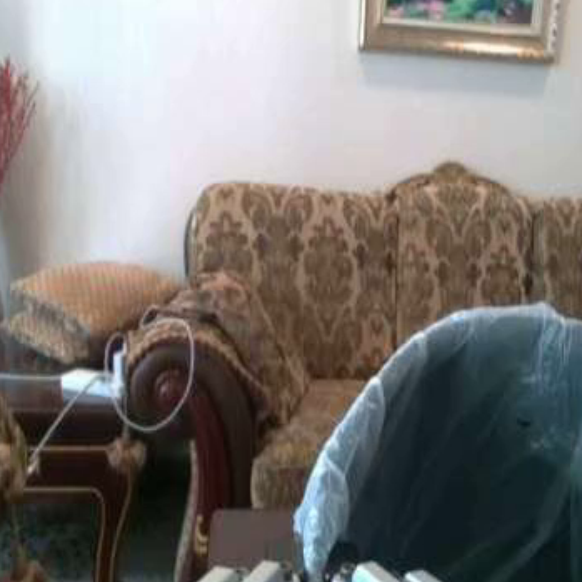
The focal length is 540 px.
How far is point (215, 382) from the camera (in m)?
1.405
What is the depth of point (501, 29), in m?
2.190
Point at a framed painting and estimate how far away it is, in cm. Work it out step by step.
Pixel: (461, 12)
Opposite edges: (362, 15), (557, 15)
Span in pixels = 557 − 362 = 195 px
Actual span ≈ 79.6 cm
Depth = focal length × actual span / span in pixels = 540 × 79.6 / 195 = 220.4 cm
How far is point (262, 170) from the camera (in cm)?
220.9
